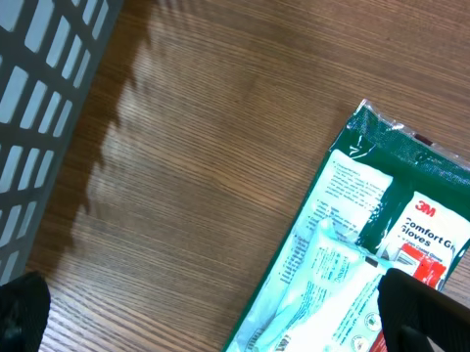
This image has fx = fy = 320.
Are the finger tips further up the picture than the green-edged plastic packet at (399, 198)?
No.

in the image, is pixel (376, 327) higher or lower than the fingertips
In the image, pixel (376, 327) appears lower than the fingertips.

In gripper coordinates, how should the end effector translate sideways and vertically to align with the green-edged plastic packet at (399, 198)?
Move the gripper 14.9 cm right and 5.5 cm down.

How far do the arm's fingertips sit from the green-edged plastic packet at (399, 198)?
Estimated at 21.8 cm.

